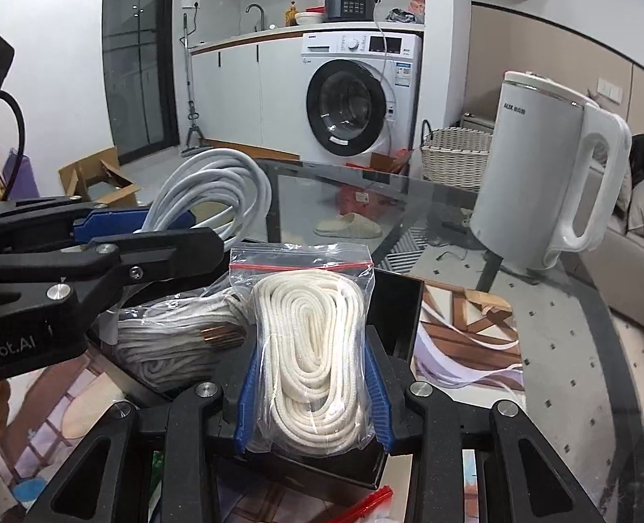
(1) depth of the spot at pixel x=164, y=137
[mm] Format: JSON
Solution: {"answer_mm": 1972}
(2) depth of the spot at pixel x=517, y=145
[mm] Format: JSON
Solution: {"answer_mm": 262}
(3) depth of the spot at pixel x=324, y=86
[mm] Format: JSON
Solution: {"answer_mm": 1272}
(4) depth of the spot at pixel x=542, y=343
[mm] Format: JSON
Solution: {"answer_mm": 722}
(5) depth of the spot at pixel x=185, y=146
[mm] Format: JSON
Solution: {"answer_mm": 2110}
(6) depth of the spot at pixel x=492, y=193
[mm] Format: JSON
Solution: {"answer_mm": 323}
